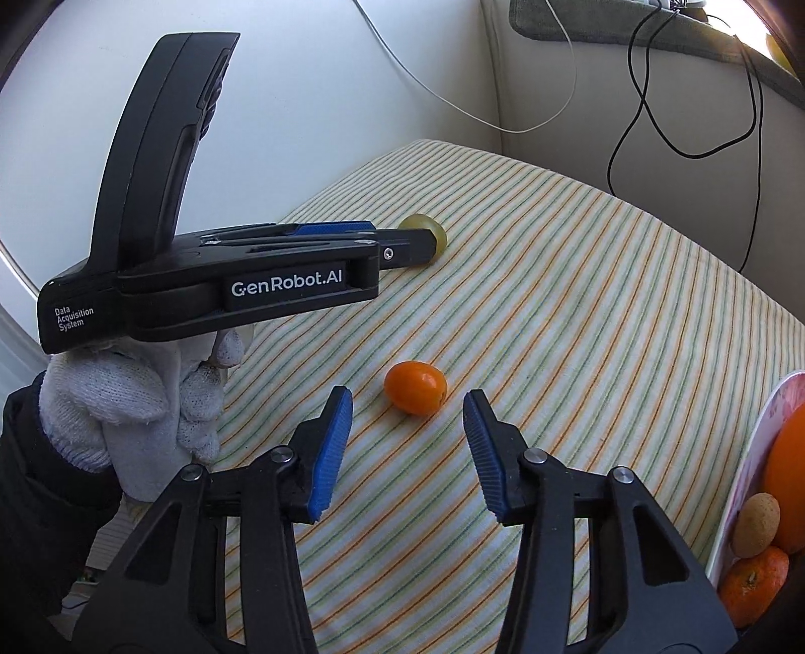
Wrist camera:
How far away from the viewer does the small orange fruit at x=415, y=386 sit?
12.9cm
How wide does the hand have to open to take the small orange fruit at x=415, y=386?
2.8cm
